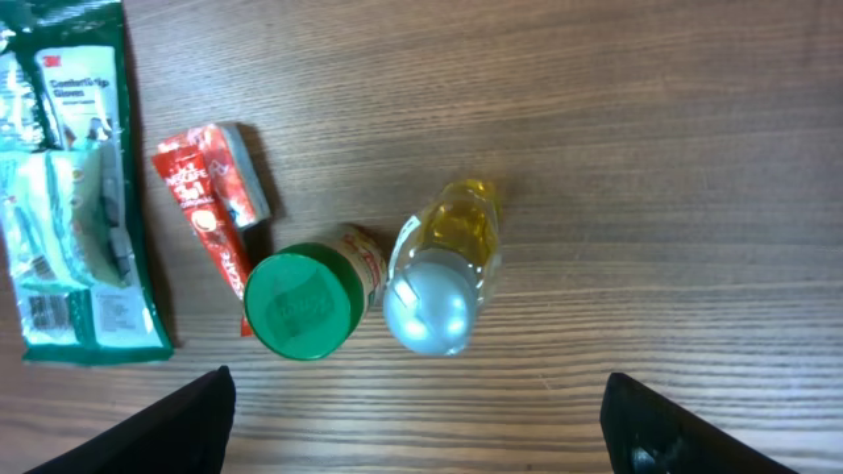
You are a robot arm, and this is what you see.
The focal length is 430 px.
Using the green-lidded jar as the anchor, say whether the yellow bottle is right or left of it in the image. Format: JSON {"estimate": "right"}
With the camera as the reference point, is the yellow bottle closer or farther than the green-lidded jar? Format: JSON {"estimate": "closer"}
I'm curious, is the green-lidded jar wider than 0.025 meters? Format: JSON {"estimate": true}
